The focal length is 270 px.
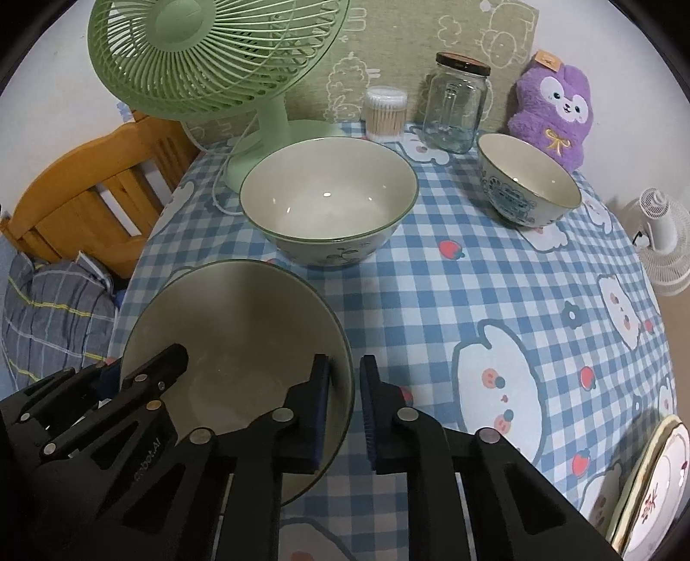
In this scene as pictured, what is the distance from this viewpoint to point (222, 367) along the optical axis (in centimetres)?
15.5

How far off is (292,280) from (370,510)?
0.490 feet

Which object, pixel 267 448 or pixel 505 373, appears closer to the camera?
pixel 267 448

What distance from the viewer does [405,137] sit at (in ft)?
1.06

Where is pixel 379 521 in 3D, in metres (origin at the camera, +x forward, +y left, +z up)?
(0.123, -0.023, -0.143)

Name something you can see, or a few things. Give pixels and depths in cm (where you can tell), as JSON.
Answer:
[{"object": "cotton swab tub", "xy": [386, 115], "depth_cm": 27.8}, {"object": "glass jar", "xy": [457, 104]}, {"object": "green desk fan", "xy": [216, 65]}, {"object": "purple plush toy", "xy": [552, 112]}, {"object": "smaller blue-patterned bowl", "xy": [528, 181], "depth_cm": 23.2}]

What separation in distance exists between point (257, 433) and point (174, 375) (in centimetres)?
8.9

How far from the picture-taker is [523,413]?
0.15 metres

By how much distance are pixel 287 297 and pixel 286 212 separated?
10.1 cm

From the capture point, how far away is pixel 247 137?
0.30m

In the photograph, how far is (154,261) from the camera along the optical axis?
0.23m

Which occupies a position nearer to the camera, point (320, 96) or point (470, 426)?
point (470, 426)

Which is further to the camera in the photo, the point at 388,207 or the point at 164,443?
the point at 388,207

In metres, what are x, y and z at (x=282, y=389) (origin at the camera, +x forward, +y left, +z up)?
(0.153, 0.037, -0.057)

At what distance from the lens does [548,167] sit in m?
0.21

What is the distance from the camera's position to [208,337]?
0.15 m

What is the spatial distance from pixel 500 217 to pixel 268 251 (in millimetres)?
246

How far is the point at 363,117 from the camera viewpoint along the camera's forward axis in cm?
34.8
